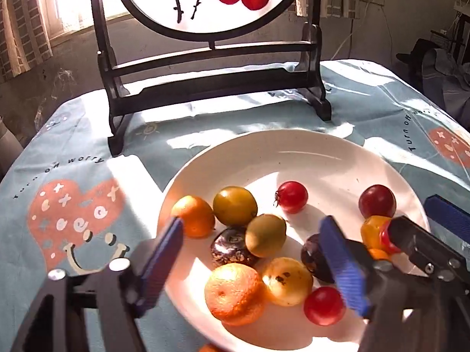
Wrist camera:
Q1. I'm wondering whether the small brown-green round fruit at (266, 231) is less wide than 70 mm.
1) No
2) Yes
A1. 2

Q2. Say which is nearer to the lens: the dark wrinkled fruit at (313, 258) or the red tomato at (323, 306).
1) the dark wrinkled fruit
2) the red tomato
A2. 2

Q3. Which is at a greater distance from the camera, the white oval plate at (334, 168) or the small brown-green round fruit at (266, 231)?
1) the small brown-green round fruit
2) the white oval plate
A3. 2

